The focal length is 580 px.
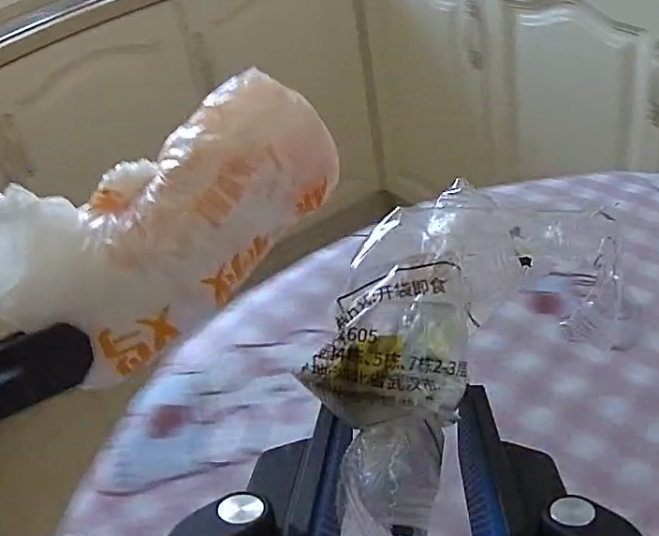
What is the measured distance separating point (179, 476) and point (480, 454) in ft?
0.607

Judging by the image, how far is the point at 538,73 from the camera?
0.946 metres

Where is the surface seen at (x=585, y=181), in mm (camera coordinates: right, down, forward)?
(172, -59, 360)

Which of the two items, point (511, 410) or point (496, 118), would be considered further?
point (496, 118)

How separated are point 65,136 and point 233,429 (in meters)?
1.004

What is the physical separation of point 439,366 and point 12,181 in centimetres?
116.7

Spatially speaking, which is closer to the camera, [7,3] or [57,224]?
[57,224]

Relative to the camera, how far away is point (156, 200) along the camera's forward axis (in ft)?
0.529

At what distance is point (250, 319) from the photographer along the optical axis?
0.314m

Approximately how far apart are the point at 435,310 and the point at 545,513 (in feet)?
0.141

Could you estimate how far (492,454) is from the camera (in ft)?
0.293

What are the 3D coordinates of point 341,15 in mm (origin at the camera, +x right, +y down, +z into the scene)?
(17, -600, 1289)

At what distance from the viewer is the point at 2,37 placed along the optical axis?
1027 mm

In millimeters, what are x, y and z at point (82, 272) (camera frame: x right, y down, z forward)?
(-69, 1, 151)

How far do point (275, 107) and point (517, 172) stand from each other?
1046 mm

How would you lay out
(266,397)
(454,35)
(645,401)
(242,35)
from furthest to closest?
1. (242,35)
2. (454,35)
3. (266,397)
4. (645,401)

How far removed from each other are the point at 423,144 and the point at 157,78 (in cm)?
64.2

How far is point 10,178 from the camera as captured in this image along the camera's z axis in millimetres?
1033

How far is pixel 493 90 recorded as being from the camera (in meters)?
1.068

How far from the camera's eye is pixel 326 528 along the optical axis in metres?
0.081

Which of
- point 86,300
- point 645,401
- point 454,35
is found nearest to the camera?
point 86,300

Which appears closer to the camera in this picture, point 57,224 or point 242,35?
point 57,224

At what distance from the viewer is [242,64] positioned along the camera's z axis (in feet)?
3.973
